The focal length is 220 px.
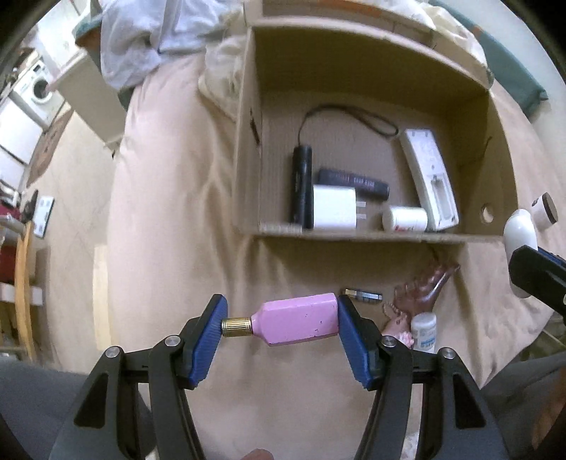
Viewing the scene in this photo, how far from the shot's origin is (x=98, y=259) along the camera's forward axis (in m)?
0.530

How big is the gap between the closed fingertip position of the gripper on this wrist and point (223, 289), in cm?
8.9

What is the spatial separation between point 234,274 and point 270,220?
65 mm

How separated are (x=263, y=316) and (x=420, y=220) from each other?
0.625 feet

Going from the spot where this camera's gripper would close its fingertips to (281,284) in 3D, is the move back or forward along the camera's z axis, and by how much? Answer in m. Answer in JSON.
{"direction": "forward", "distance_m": 0.071}

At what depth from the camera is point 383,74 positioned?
0.171 m

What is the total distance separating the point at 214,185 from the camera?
22.7 cm

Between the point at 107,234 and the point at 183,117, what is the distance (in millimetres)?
194

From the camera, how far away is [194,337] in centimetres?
7.3

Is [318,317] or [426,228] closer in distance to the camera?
[318,317]

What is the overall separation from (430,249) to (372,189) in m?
0.101

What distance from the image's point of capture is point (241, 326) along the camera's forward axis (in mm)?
102

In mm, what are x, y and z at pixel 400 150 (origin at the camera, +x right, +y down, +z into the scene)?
(146, -111, 222)

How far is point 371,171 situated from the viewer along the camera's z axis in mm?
223

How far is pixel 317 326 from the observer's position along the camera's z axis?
0.333ft

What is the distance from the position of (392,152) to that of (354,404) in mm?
286

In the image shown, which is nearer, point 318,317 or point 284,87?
point 318,317

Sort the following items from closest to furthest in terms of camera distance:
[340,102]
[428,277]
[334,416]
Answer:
[334,416] → [428,277] → [340,102]

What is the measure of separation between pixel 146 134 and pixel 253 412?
383 mm

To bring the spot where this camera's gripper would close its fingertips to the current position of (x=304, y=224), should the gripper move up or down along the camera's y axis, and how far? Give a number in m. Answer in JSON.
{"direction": "up", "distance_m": 0.050}

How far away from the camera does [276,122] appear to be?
0.224 meters

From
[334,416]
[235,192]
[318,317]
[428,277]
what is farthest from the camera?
[428,277]

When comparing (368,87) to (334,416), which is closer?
(334,416)

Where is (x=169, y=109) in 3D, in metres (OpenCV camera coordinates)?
(-0.176, -0.208, 0.265)

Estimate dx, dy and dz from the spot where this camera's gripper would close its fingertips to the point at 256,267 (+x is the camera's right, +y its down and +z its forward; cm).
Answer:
(-2.3, -1.0, 7.5)

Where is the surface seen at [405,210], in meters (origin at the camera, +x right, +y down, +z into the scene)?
(0.130, -0.032, 0.199)

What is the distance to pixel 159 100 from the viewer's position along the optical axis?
0.274 meters
